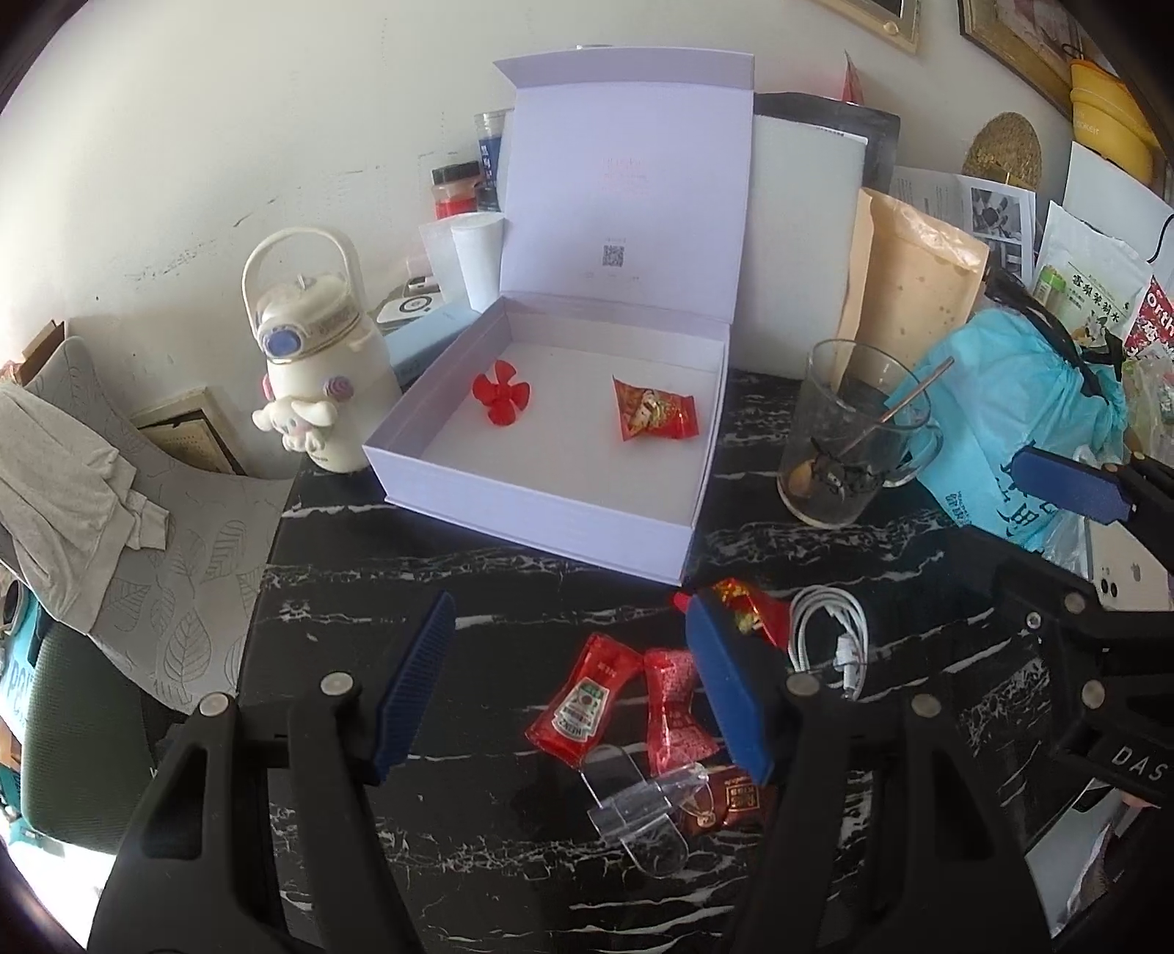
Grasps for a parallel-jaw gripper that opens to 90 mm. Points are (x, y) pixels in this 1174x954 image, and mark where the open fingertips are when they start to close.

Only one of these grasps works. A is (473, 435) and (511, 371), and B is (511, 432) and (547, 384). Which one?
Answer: A

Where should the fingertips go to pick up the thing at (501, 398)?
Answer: [[476, 432], [521, 374]]

